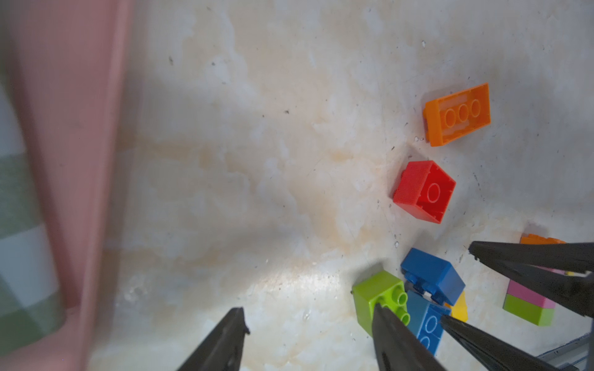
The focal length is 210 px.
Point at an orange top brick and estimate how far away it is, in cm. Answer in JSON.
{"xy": [456, 113], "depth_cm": 15.7}
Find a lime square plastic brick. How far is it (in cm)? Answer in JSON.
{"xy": [380, 289], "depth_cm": 14.3}
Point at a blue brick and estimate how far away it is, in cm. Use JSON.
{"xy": [430, 272], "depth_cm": 15.1}
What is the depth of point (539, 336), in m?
0.308
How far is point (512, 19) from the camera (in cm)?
19.0
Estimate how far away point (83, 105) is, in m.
0.083
